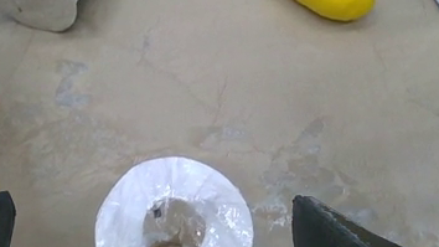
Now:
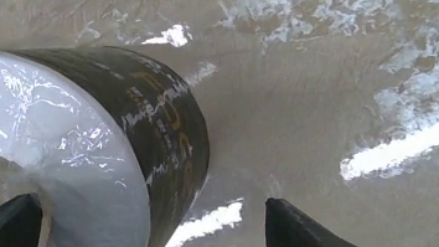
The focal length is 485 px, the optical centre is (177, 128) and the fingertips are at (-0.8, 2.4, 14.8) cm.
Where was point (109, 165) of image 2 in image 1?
[241, 212]
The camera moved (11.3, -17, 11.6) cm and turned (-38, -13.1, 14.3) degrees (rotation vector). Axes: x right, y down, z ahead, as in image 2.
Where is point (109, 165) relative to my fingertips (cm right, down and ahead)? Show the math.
Same point in image 1: (241, 212)
Lens distortion: small
Without the rotation = (241, 212) rotated by (38, 13.1, -14.3) degrees = (356, -177)
Disparity in y = -177 - 165 = -342 px
Pixels from centre = -177 - 128 = -305 px
Depth = (focal length * move down - pixels from centre * move ahead) / disparity = (485 * (-17) - (-305) * 11.6) / (-342) = (-8245 - (-3538)) / (-342) = -4707 / (-342) = 13.8 cm
Right of the camera = (x - centre x) * depth / focal length = (109 - 177) * 13.8 / 485 = -1.9 cm
Down from the camera = (y - centre y) * depth / focal length = (165 - 128) * 13.8 / 485 = 1.1 cm
Offset = (right, down, depth) - fingertips = (-1.9, 1.1, 13.8) - (-0.8, 2.4, 14.8) = (-1.1, -1.3, -1.0) cm
Between the fingers? maybe
